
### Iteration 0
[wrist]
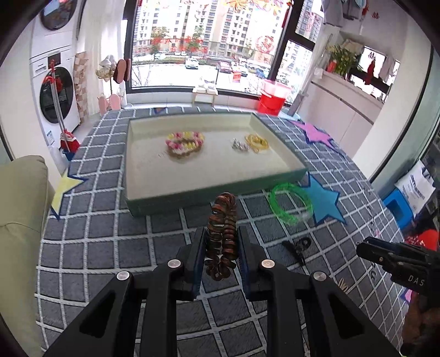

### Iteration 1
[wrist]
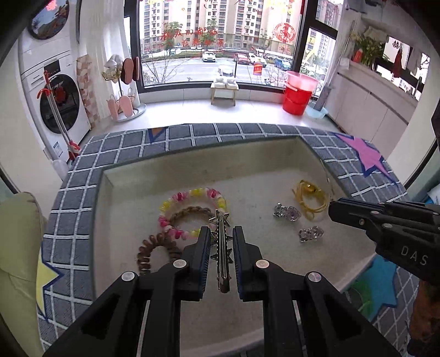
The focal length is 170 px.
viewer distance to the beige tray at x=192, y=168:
8.3 in.
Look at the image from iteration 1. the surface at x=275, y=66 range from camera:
59.1 in.
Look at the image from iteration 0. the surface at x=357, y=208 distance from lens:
11.2 in.
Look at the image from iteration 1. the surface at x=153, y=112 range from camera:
57.6 in.
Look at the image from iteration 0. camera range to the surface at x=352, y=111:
47.2 in.
